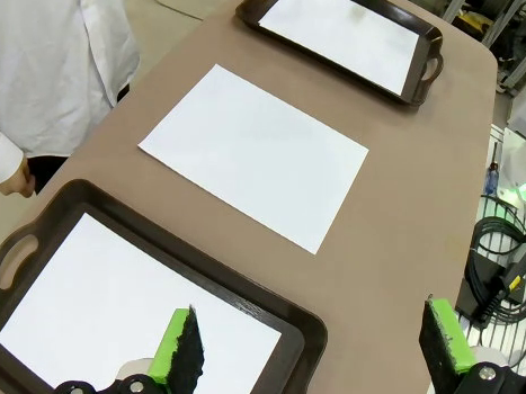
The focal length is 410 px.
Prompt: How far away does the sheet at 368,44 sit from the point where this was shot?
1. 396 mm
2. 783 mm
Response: 2

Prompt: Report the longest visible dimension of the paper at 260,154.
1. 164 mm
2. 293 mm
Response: 2

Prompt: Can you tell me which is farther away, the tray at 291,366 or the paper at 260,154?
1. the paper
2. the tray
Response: 1

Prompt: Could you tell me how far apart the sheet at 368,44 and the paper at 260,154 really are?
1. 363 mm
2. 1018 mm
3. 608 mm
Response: 1

